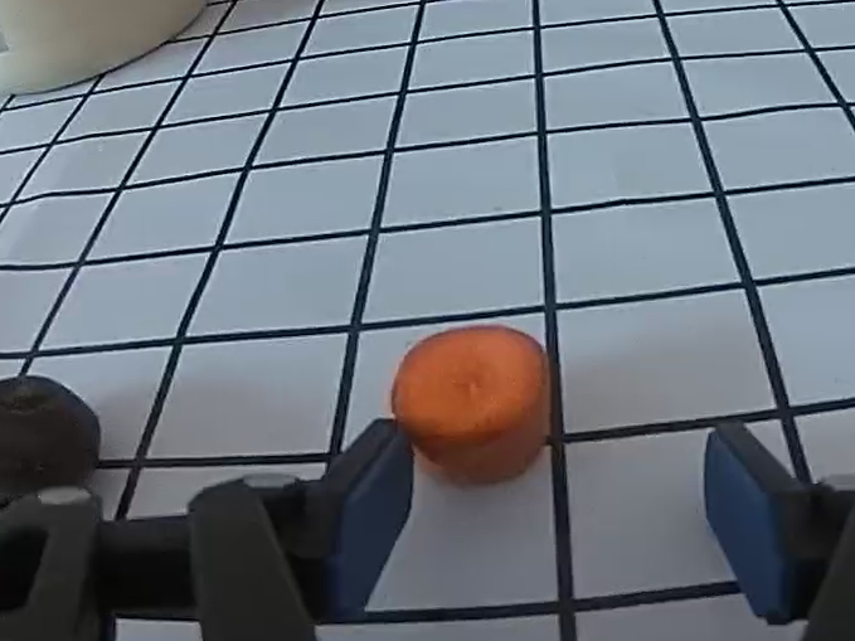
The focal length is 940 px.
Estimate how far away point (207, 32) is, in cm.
38.1
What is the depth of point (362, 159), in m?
0.281
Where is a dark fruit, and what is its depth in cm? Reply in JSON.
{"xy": [10, 437], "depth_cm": 16.2}
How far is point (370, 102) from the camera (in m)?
0.311
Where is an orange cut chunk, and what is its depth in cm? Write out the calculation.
Pixel: (474, 406)
Edges: (390, 405), (550, 405)
Apparent span = 550 - 390 = 160 px
Physical span ≈ 2.7 cm
Depth = focal length × physical span / apparent span = 940 × 2.7 / 160 = 15.9 cm
